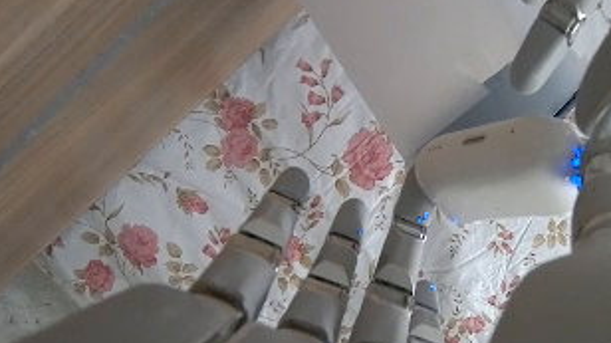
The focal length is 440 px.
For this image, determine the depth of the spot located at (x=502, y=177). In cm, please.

From the viewpoint of this photo, the spot located at (x=502, y=177) is 12.7 centimeters away.

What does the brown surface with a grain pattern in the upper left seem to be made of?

It seems to be made of wood or a wood-look material.

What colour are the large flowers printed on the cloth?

The large flowers are pink.

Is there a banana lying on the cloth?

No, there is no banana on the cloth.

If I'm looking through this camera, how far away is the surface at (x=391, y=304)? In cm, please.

The image puts the surface at (x=391, y=304) at a depth of 13.5 centimeters.

